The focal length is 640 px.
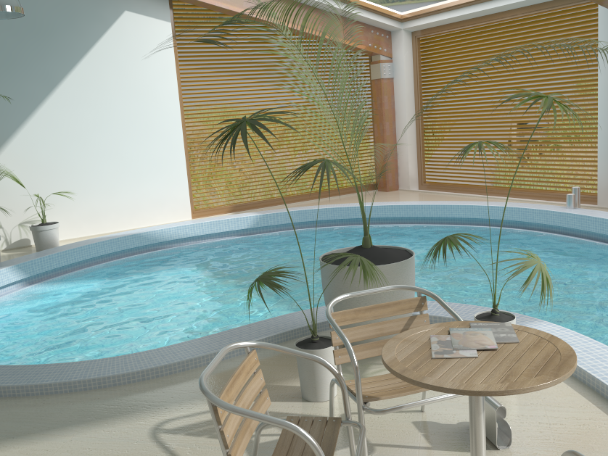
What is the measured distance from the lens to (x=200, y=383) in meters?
2.30

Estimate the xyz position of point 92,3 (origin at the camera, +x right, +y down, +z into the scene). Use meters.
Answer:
(-3.21, -3.41, 9.70)

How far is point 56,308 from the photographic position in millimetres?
7066

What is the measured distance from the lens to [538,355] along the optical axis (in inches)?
92.6

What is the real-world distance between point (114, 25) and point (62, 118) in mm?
1672

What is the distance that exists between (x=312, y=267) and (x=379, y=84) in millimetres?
5579

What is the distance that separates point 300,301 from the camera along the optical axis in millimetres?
6636

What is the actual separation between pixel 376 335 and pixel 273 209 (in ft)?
27.7

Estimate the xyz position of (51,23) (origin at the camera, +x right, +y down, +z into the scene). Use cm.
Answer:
(-373, -302, 943)

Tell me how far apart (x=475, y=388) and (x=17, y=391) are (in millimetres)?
3157

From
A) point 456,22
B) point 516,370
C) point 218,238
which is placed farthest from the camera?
point 456,22

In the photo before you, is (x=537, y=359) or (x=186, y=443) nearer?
(x=537, y=359)

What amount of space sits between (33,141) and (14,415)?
21.5 feet

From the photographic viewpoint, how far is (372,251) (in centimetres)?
436

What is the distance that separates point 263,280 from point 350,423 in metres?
1.18

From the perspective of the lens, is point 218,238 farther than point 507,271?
Yes

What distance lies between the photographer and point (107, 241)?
9.26 meters

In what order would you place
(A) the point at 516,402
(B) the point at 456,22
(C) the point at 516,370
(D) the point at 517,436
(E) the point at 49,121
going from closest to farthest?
(C) the point at 516,370 < (D) the point at 517,436 < (A) the point at 516,402 < (E) the point at 49,121 < (B) the point at 456,22

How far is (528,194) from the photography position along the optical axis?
10.5 m

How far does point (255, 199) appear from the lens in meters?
18.6

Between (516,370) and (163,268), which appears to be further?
(163,268)

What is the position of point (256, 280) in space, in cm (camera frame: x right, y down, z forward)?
(-28, 31, 377)

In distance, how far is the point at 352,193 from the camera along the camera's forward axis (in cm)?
1266
